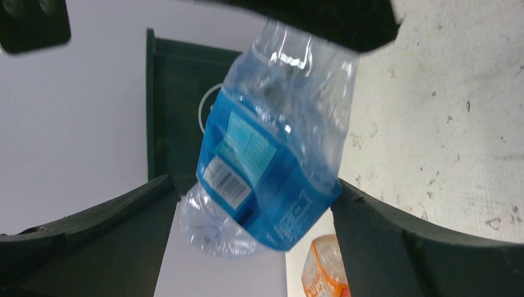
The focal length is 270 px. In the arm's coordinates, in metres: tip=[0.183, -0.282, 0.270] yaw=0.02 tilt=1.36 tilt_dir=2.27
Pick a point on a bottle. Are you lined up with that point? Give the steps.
Bottle: pixel (266, 190)
Going straight down, the gripper lands at: (251, 182)
Offset right in the picture: about 0.009 m
Offset up in the picture: about -0.003 m
Picture right, in the arm's axes = (cos(yaw), sin(yaw)) = (cos(0.02), sin(0.02)) = (1.000, 0.020)
Picture up, in the arm's axes = (-sin(yaw), cos(yaw)) = (-0.020, 1.000)
Move = offset right * picture right + offset up * picture up = 0.009 * (1.000, 0.020) + (-0.003) * (-0.020, 1.000) = (0.009, -0.003) m
Goal = tip + move = (0.183, -0.282) + (0.009, -0.003) = (0.192, -0.285) m
Distance to move = sqrt(0.009^2 + (-0.003)^2) = 0.009 m
Lined up (within 0.02 m)? 0.009 < 0.02, so yes
